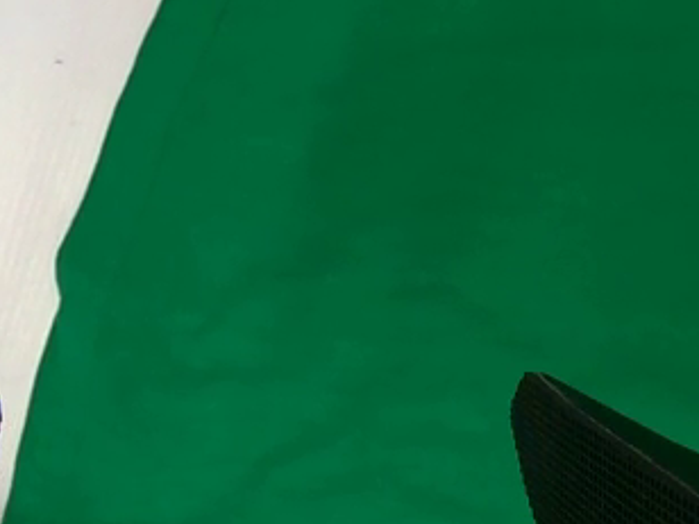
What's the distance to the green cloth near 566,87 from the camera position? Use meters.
The green cloth near 566,87 sits about 0.308 meters away.
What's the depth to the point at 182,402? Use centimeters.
35.4 centimeters, roughly.
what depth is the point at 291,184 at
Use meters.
I'd say 0.335 meters.
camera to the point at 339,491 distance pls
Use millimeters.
Maybe 340 millimeters.
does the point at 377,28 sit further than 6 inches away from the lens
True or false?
True
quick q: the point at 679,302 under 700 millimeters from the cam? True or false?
True
